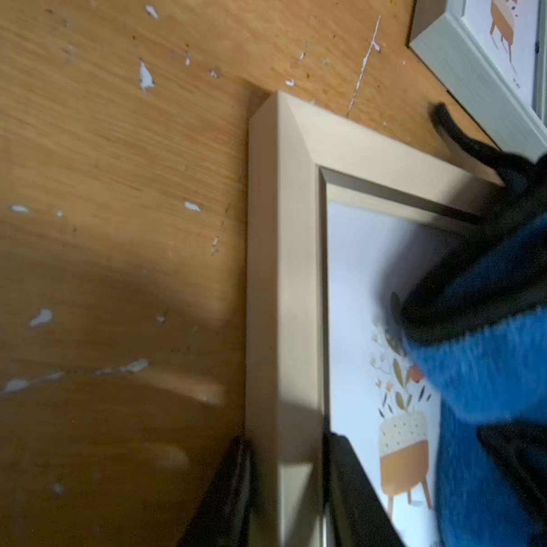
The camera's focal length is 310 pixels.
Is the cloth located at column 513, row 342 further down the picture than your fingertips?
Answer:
No.
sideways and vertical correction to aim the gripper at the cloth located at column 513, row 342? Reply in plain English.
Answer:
Jog 7.6 cm to the right and 2.4 cm up.
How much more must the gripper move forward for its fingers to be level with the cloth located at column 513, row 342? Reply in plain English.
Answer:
1.7 cm ahead.
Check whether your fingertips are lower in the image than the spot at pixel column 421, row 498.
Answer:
No.
